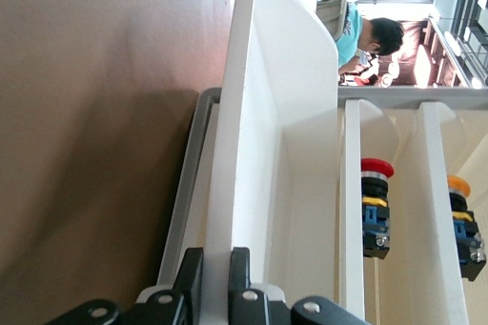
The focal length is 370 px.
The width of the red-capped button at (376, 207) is 0.9 in.
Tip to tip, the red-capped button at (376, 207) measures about 3.3 in.
